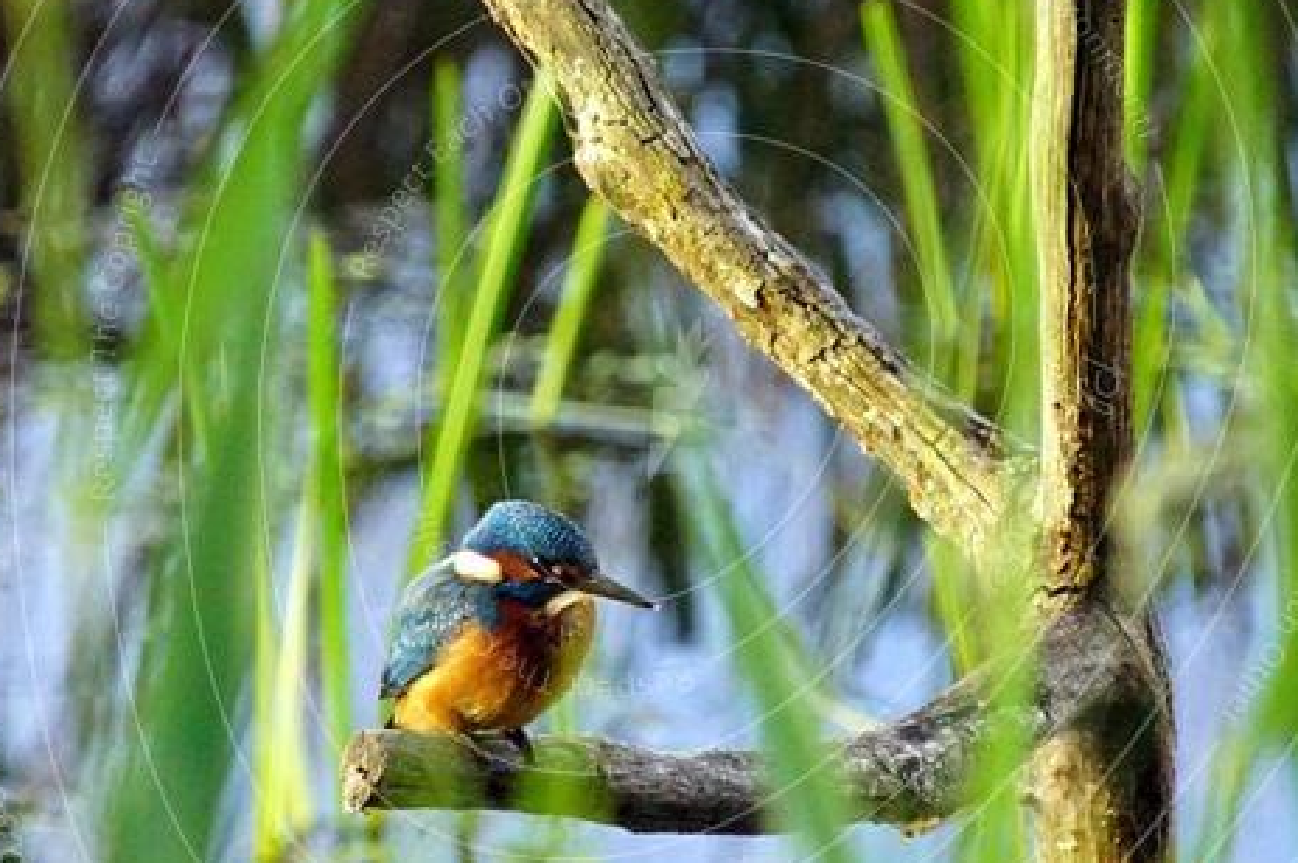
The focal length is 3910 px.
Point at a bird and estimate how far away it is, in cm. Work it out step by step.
Position in the image: (497, 626)
Edges: (405, 727), (581, 528)
Size in pixels = √((581 - 405)² + (727 - 528)²) = 266 px
Physical size ≈ 10.3 cm
Depth = focal length · physical size / size in pixels = 3910 · 10.3 / 266 = 151.4 cm
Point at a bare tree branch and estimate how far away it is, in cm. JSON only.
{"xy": [587, 79], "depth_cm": 139.9}
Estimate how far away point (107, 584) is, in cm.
180.9
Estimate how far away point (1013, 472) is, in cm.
142.4
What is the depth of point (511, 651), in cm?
150.6
